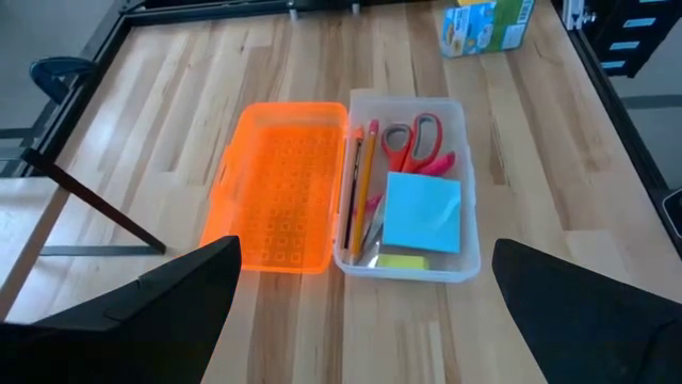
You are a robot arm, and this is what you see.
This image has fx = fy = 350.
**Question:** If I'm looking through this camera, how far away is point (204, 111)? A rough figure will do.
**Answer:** Approx. 50 cm

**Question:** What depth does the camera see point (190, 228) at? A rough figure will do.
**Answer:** Approx. 40 cm

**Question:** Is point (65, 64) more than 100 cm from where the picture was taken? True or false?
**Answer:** False

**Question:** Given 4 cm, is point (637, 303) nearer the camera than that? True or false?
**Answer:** False

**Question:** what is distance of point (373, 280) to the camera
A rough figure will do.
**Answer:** Approx. 34 cm

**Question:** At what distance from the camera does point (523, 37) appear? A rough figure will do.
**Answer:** Approx. 49 cm

